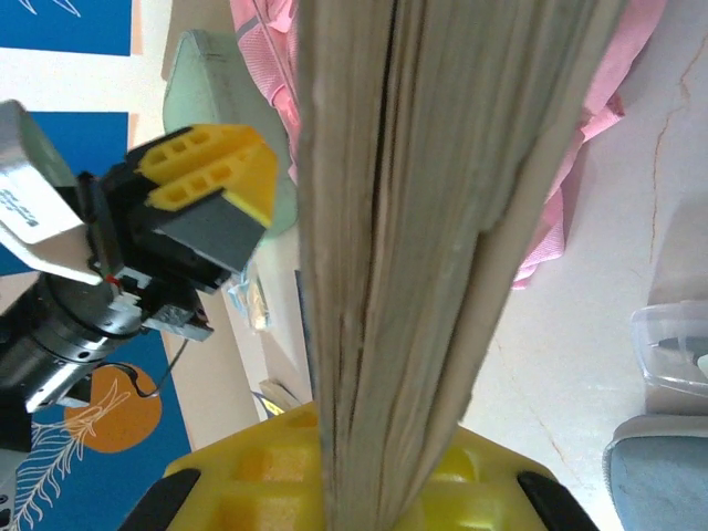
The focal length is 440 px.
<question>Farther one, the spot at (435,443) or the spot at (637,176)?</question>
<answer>The spot at (637,176)</answer>
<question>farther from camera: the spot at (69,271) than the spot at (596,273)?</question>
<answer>No</answer>
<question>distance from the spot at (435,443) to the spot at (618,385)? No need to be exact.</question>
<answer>0.24 metres</answer>
